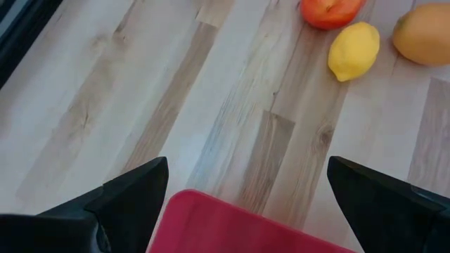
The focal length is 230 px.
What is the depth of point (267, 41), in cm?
29.3
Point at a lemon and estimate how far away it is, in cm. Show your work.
Location: (355, 46)
Opposite edges: (333, 71), (376, 29)
Apparent span = sqrt((376 - 333)^2 + (71 - 29)^2) = 60 px
Actual span: about 6.3 cm
Depth = focal length * actual span / apparent span = 230 * 6.3 / 60 = 24.1 cm
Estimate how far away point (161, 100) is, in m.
0.278
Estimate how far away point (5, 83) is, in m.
0.291
